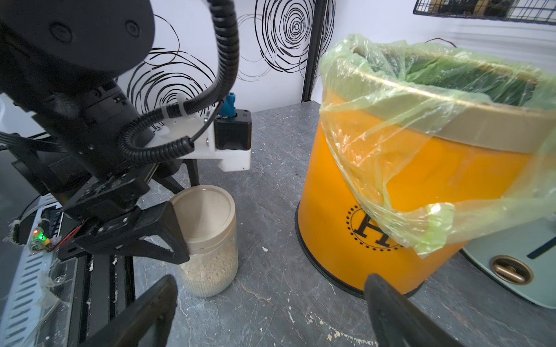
By my estimate, the jar @ column 203, row 205 is 8.4 in from the camera.
In the photo, the jar @ column 203, row 205 is found to the left of the gripper.
